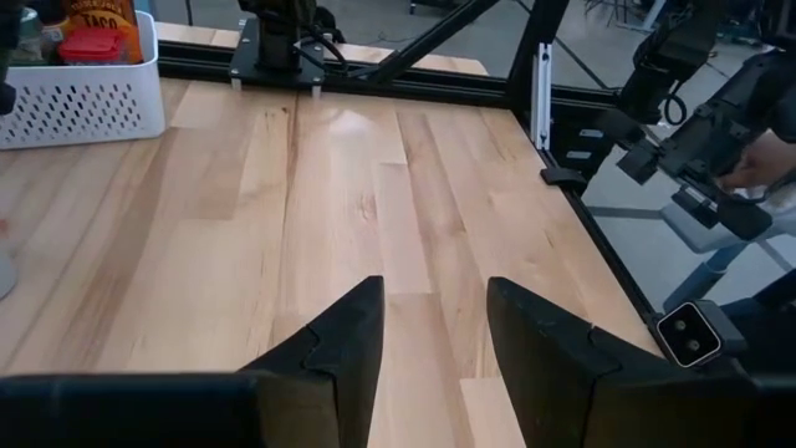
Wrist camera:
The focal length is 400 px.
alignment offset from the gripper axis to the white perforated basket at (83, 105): 12.5 inches left, then 1.4 inches up.
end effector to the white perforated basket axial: 12.0 inches.
